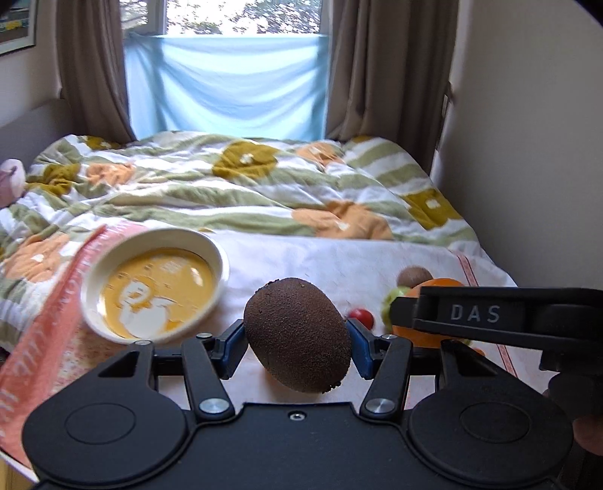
the spot at (x=293, y=68) camera distance (m):
1.235
the spot at (x=210, y=344) z-depth (m):
0.106
distance camera to the spot at (x=495, y=259) (m):
0.904
range the spot at (x=384, y=85) to the spot at (x=218, y=100) (m):
0.883
